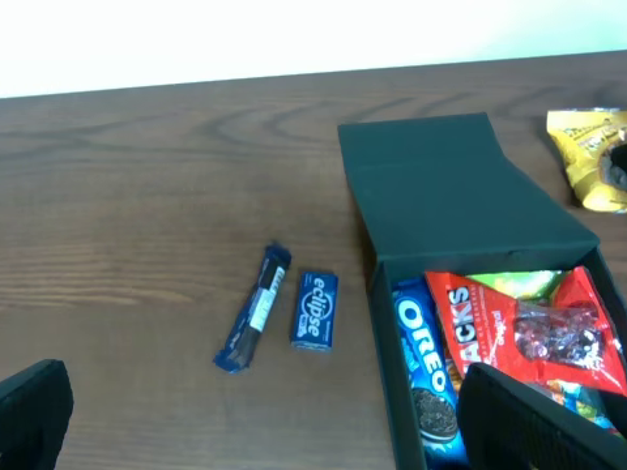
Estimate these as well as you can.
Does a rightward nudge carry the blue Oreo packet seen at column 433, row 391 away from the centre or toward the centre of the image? Away from the centre
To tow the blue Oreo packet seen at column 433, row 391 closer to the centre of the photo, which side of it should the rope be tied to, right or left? Left
